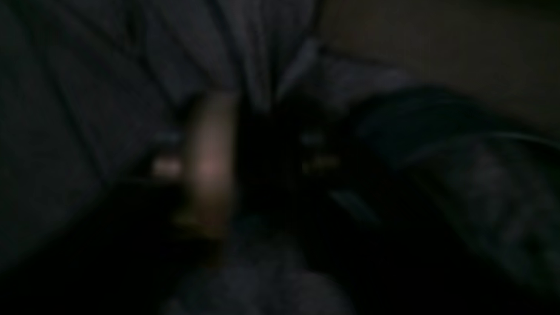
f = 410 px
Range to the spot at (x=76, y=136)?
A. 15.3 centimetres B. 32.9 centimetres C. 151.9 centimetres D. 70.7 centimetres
A
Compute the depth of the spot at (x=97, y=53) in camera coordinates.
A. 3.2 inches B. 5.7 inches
B
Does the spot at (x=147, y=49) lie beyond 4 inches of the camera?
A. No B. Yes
B
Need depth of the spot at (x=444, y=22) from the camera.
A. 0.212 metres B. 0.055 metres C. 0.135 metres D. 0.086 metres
C
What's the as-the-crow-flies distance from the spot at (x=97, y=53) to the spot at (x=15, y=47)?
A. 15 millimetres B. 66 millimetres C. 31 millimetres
C
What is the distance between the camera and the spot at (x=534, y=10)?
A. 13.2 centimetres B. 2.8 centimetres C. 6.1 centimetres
A
